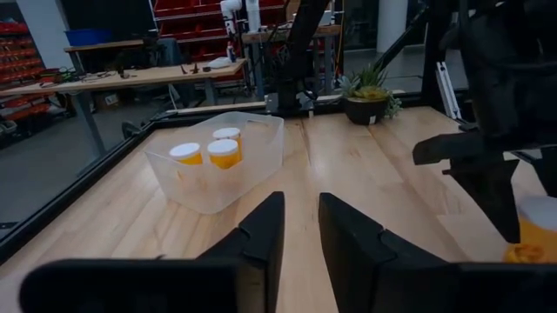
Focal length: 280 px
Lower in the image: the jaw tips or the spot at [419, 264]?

The spot at [419, 264]

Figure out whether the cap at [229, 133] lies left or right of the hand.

Left

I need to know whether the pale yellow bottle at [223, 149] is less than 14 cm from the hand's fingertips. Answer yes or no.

No

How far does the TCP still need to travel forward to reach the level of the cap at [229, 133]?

36 cm

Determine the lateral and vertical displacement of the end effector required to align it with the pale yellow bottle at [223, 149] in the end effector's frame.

10 cm left, 7 cm down

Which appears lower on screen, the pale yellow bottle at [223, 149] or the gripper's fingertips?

The gripper's fingertips

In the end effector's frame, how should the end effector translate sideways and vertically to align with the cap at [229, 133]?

10 cm left, 6 cm down

